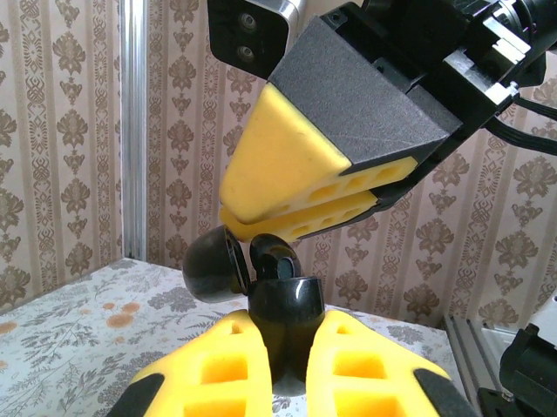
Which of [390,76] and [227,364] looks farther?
[390,76]

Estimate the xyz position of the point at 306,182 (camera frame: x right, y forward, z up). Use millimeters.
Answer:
(8, 94, 7)

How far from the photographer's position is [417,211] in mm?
650

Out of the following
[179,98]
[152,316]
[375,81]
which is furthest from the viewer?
[179,98]

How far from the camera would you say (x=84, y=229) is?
2.365ft

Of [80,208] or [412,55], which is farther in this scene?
[80,208]

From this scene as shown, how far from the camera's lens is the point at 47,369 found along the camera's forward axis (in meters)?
0.439

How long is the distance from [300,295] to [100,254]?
2.666 feet

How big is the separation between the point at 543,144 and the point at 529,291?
0.609 meters

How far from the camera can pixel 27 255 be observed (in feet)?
1.999

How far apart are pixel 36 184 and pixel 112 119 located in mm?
218

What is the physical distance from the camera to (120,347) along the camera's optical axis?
49.3 cm

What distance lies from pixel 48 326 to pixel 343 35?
1.989 ft

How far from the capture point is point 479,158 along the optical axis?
1.972ft

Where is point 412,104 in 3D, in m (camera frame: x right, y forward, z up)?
(0.040, 0.100, 0.031)

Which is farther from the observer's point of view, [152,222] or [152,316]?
[152,222]

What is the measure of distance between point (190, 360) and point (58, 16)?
745mm

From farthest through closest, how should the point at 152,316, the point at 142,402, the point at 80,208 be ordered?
the point at 80,208 → the point at 152,316 → the point at 142,402

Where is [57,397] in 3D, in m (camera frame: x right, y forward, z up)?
(-0.261, 0.400, -0.223)

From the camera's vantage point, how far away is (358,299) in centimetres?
71.9

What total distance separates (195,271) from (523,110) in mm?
672

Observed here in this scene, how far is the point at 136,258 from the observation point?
33.38 inches

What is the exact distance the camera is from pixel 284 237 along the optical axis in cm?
13.8
